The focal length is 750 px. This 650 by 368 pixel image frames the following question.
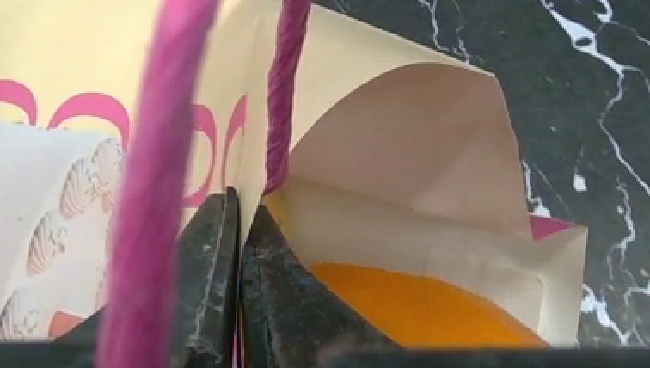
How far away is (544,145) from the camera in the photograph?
326 millimetres

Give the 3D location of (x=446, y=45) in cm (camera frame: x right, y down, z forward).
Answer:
(5.5, -6.4, 34.8)

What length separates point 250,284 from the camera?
0.105 m

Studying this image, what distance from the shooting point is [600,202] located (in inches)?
12.41

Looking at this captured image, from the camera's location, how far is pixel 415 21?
0.353 m

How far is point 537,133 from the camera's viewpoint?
328mm

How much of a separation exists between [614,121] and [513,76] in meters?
0.046

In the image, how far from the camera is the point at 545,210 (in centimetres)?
31.7

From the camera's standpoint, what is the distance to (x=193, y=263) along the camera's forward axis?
0.341 feet

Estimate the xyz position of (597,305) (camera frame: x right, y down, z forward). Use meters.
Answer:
(0.104, 0.046, 0.303)

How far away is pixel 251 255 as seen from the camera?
0.112m

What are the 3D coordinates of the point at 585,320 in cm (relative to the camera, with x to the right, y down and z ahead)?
(9.9, 5.2, 30.2)

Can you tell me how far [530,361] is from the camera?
0.036m
